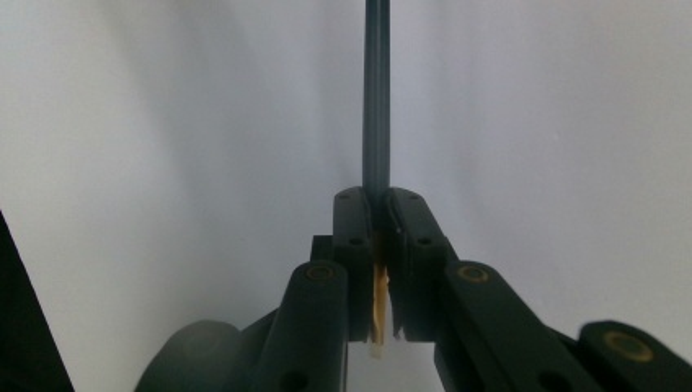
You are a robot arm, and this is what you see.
Question: What depth would a depth sensor at the camera report for the pencil at (376, 98), in cm? Number only.
Answer: 8.6

Question: I want to know how far pixel (643, 198) is from the camera. [cm] Number only.
Answer: 15.8

Question: In three-dimensional space, how far apart are pixel (98, 298) and the pencil at (376, 98), in cm? Number only.
Answer: 16.8

Question: Please report the distance between the lens and pixel (98, 298). [cm] Number only.
Answer: 17.0

Question: Give me the depth of pixel (283, 234). [cm] Number only.
Answer: 16.4

Question: does pixel (113, 270) exceed 10cm in distance from the camera
Write 1 for yes and 0 for no.
Answer: 1

